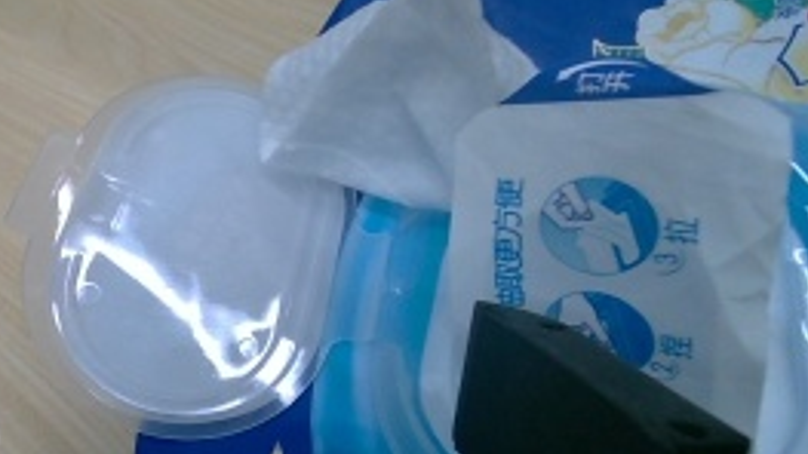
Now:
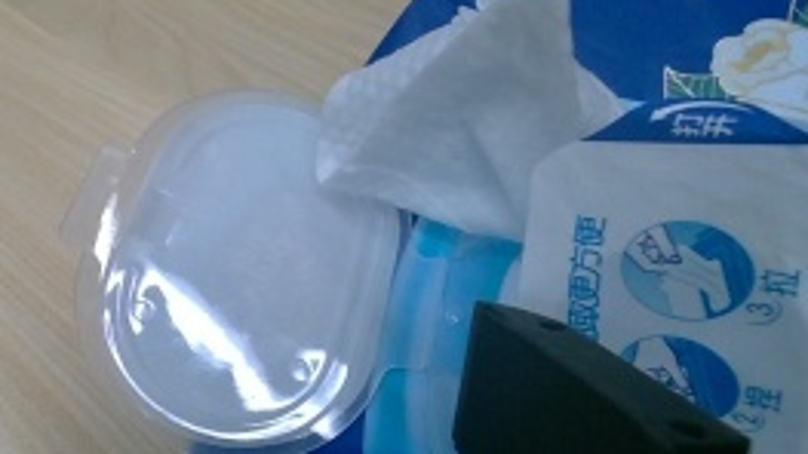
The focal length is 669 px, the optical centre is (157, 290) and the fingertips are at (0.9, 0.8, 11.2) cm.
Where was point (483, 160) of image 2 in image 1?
[417, 133]
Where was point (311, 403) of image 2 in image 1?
[259, 377]
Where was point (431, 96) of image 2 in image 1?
[362, 71]
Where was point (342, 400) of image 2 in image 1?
[290, 373]
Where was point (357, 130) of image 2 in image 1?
[295, 108]
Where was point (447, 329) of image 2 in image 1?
[390, 302]
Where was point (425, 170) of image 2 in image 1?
[363, 145]
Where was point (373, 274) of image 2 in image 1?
[318, 250]
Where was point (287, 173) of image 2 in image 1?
[233, 156]
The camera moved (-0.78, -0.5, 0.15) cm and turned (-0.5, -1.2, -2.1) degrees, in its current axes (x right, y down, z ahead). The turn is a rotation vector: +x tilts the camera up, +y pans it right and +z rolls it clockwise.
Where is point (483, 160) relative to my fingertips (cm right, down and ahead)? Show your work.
Same point in image 1: (417, 133)
Lens distortion: small
Corrected for the turn = (417, 133) rotated by (0.5, 1.2, 2.1) degrees = (440, 135)
Disparity in x = 440 - 483 = -43 px
Pixels from centre = 440 - 157 = 283 px
Depth = (focal length * move right - pixels from centre * move ahead) / disparity = (669 * (-0.78) - 283 * 0.15) / (-43) = (-521.82 - 42.45) / (-43) = -564.27 / (-43) = 13.1 cm
Right of the camera = (x - centre x) * depth / focal length = (483 - 157) * 13.1 / 669 = 6.4 cm
Down from the camera = (y - centre y) * depth / focal length = (160 - 290) * 13.1 / 669 = -2.5 cm
Offset = (right, down, depth) - fingertips = (6.4, -2.5, 13.1) - (0.9, 0.8, 11.2) = (5.5, -3.3, 1.9) cm
Between the fingers? no
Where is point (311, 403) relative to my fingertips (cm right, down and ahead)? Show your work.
Same point in image 1: (259, 377)
Lens distortion: small
Corrected for the turn = (259, 377) rotated by (0.5, 1.2, 2.1) degrees = (270, 375)
Disparity in x = 270 - 311 = -41 px
Pixels from centre = 270 - 157 = 113 px
Depth = (focal length * move right - pixels from centre * move ahead) / disparity = (669 * (-0.78) - 113 * 0.15) / (-41) = (-521.82 - 16.95) / (-41) = -538.77 / (-41) = 13.1 cm
Right of the camera = (x - centre x) * depth / focal length = (311 - 157) * 13.1 / 669 = 3.0 cm
Down from the camera = (y - centre y) * depth / focal length = (403 - 290) * 13.1 / 669 = 2.2 cm
Offset = (right, down, depth) - fingertips = (3.0, 2.2, 13.1) - (0.9, 0.8, 11.2) = (2.1, 1.4, 1.9) cm
Between the fingers? no
